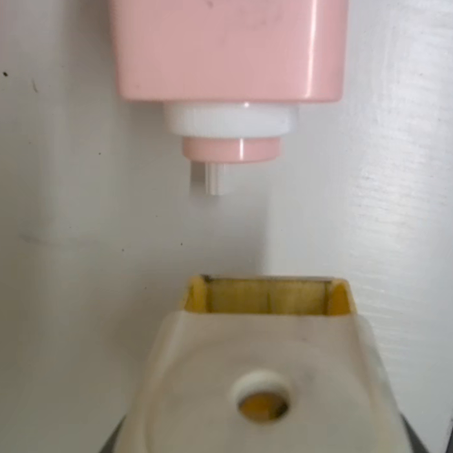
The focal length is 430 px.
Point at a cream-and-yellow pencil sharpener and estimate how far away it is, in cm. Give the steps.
Location: (260, 428)
Edges: (122, 427), (405, 427)
Span in the image = 405 - 122 = 283 px
Actual span ~ 4.5 cm
Depth = focal length * actual span / span in the image = 430 * 4.5 / 283 = 6.8 cm
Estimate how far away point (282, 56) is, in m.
0.091
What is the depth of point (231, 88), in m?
0.092
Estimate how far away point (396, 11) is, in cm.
16.3
